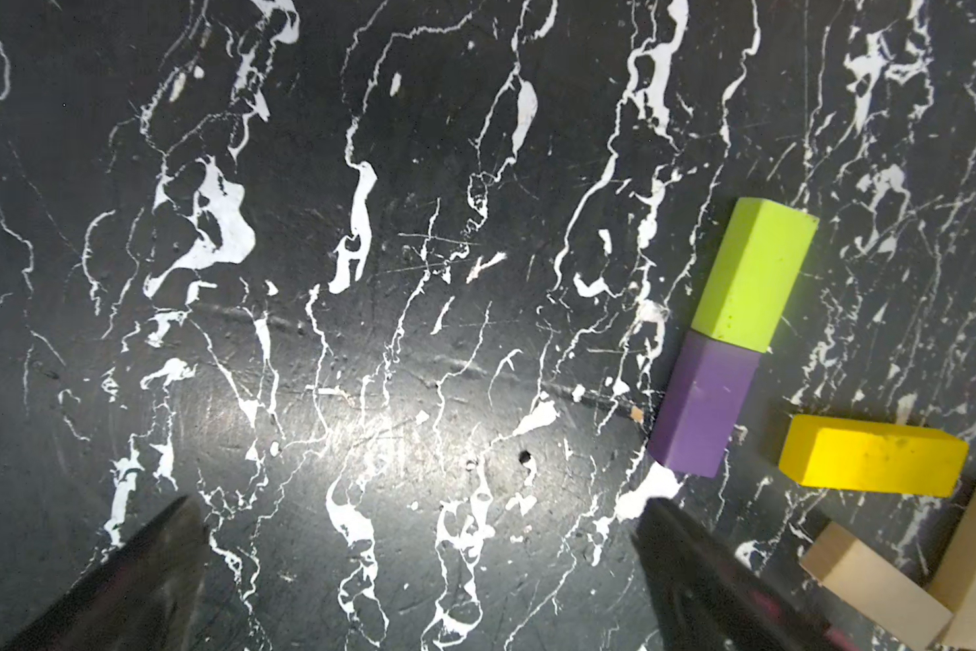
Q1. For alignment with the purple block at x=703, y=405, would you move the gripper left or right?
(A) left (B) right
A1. B

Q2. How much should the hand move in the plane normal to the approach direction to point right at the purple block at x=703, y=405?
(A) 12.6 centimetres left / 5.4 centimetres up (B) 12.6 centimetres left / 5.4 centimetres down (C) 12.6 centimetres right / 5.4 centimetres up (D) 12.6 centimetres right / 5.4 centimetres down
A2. D

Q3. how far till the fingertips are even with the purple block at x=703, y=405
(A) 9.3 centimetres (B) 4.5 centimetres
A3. A

